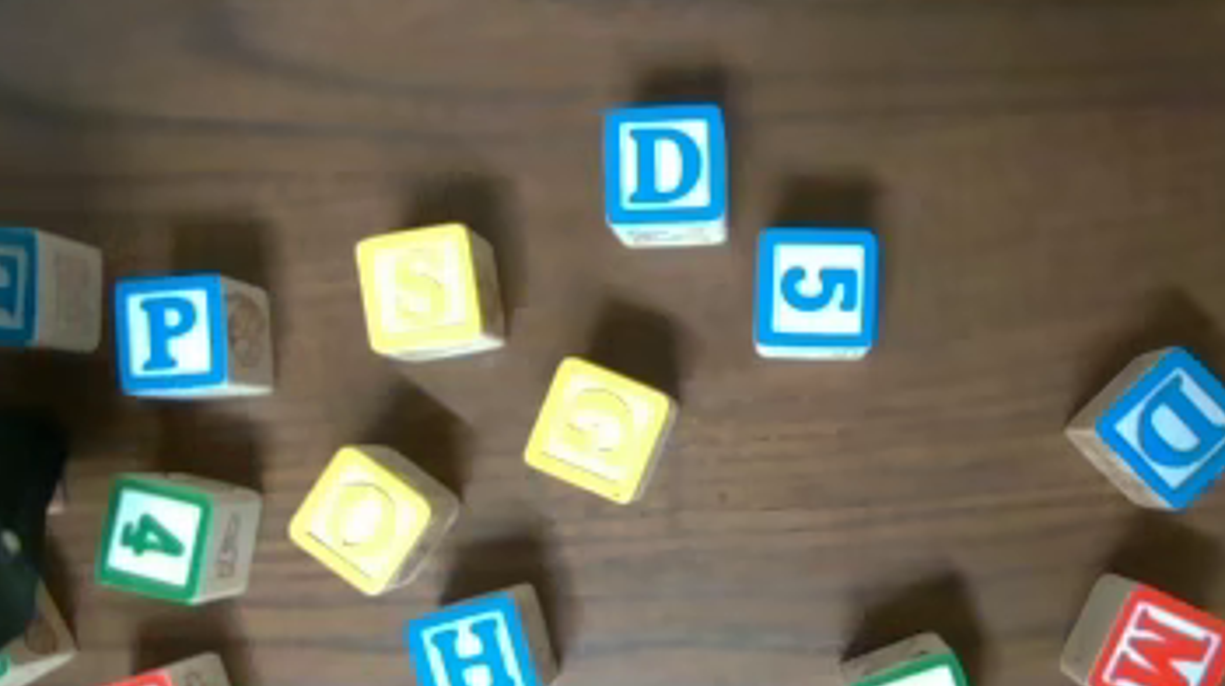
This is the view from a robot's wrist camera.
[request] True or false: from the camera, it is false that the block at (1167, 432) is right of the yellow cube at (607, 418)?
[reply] false
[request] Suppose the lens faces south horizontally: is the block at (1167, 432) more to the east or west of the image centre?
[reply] west
